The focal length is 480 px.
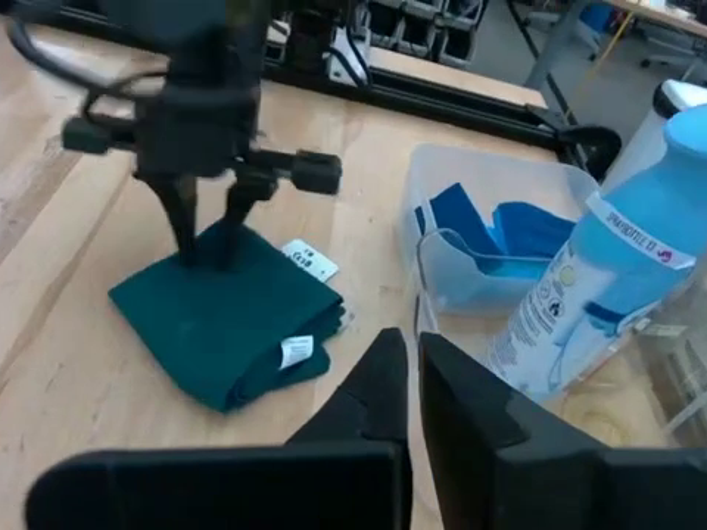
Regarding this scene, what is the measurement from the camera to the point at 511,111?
2.254 feet

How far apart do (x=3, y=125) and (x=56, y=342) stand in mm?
259

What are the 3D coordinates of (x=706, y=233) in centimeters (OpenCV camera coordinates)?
(17.0, -1.5, 22.3)

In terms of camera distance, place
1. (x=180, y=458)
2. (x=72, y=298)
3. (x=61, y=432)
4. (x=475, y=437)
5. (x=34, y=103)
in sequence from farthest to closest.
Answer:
1. (x=34, y=103)
2. (x=72, y=298)
3. (x=61, y=432)
4. (x=475, y=437)
5. (x=180, y=458)

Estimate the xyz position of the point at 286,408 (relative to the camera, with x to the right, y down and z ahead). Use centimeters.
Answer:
(-4.5, 9.7, 32.2)

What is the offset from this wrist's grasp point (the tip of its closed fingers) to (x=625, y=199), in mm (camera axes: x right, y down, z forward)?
(122, -52, 126)

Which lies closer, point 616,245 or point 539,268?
point 616,245

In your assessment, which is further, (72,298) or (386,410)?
(72,298)

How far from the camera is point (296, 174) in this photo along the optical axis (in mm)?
317

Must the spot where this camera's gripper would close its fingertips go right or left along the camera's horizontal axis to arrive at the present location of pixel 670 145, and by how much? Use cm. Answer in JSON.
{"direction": "right", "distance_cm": 12.9}

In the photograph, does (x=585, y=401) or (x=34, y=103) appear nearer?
(x=585, y=401)

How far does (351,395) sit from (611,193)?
22.8 cm

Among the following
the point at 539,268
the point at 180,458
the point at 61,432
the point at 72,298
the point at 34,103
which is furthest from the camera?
the point at 34,103

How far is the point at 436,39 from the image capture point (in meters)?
2.128

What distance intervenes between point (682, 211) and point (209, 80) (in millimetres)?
250

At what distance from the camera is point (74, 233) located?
386mm

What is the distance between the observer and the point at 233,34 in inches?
10.42

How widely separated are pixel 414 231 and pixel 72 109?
0.368 m

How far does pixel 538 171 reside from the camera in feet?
1.520

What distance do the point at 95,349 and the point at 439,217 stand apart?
293 millimetres

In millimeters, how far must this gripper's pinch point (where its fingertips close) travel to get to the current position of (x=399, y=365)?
25

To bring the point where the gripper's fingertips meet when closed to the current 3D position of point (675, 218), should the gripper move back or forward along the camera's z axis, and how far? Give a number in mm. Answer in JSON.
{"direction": "forward", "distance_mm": 108}

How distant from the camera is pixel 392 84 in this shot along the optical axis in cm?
66.0

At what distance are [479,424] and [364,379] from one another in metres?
0.021

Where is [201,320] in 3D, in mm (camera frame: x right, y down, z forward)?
(-105, 38, 333)

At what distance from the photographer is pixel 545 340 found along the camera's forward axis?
290mm

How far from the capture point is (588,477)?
0.127 feet
